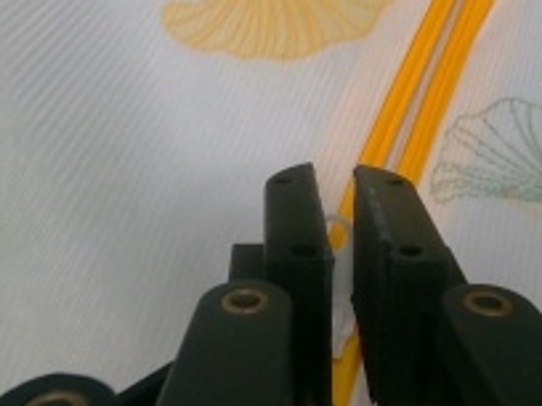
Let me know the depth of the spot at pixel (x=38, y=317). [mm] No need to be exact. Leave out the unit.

100

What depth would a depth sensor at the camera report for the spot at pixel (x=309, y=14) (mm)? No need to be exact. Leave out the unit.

126

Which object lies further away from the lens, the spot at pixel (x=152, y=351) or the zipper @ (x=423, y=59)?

zipper @ (x=423, y=59)

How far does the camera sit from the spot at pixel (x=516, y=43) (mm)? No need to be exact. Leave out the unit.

129

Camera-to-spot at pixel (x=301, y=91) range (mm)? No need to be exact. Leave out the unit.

119

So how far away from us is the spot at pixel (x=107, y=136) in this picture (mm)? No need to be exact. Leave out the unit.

112

